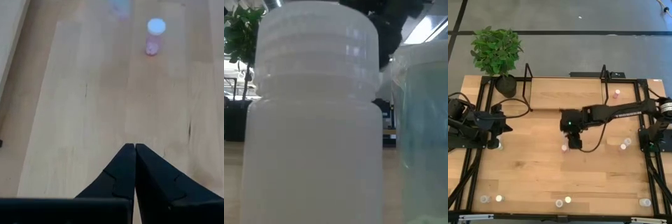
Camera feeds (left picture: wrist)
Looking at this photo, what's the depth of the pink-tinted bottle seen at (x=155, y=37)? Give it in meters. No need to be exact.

It's 0.35 meters away.

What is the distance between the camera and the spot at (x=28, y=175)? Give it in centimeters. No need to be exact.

I'd say 32 centimeters.

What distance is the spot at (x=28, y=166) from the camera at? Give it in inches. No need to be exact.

Close to 13 inches.

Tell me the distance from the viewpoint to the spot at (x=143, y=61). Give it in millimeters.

That's 389 millimeters.

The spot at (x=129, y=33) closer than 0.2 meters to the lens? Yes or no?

No

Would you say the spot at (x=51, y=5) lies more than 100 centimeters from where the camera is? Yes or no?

No

